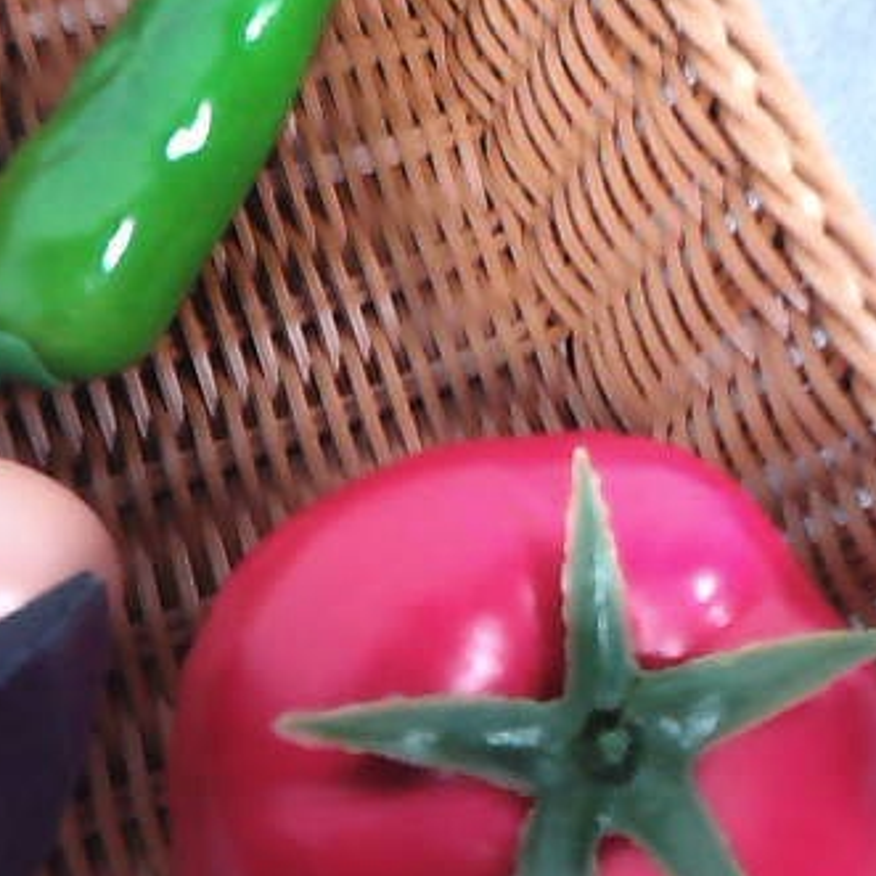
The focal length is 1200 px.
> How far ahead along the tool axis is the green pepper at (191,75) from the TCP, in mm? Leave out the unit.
83
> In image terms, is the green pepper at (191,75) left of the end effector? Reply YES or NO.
YES
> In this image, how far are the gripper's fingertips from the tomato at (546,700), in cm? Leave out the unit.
1.0
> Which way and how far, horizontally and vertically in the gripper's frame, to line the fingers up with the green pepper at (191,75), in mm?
left 53, up 40
